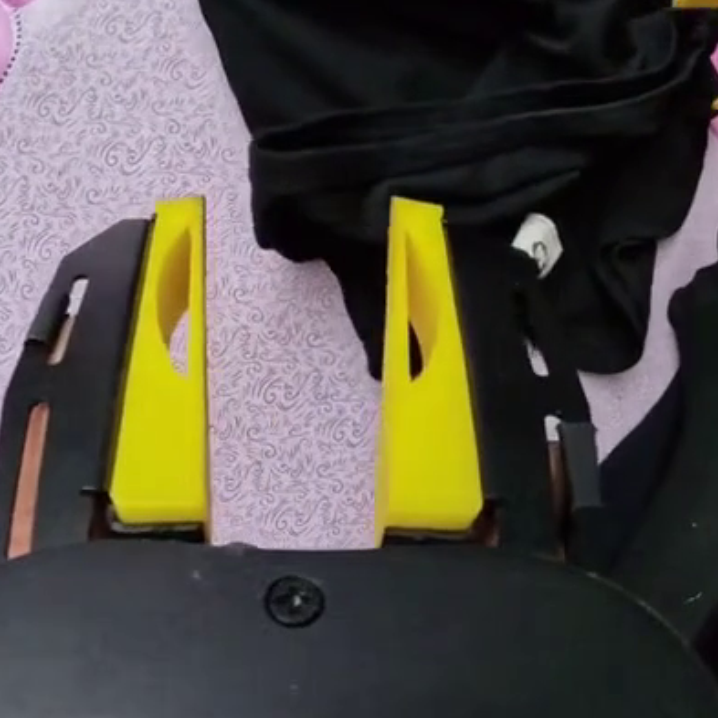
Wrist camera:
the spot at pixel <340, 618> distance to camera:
5.6 cm.
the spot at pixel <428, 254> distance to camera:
10.3 cm.
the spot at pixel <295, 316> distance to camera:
23.1 cm.
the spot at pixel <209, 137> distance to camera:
20.9 cm.
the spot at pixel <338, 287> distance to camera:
23.7 cm.
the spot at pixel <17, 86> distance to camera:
17.2 cm.
